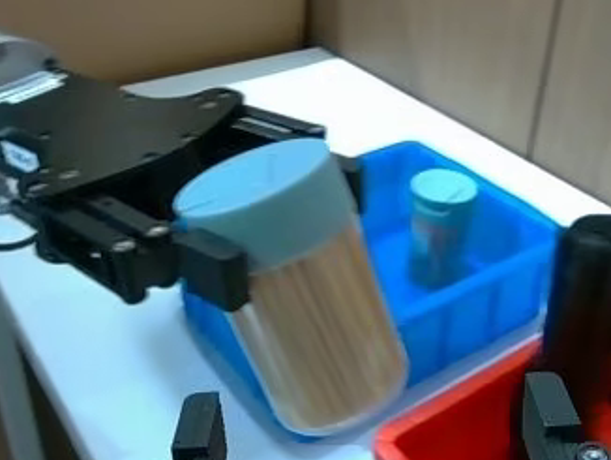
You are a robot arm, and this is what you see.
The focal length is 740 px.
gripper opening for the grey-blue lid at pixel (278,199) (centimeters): 4
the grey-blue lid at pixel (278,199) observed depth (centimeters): 20
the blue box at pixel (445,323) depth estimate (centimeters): 47
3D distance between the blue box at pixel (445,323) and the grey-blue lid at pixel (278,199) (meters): 0.29
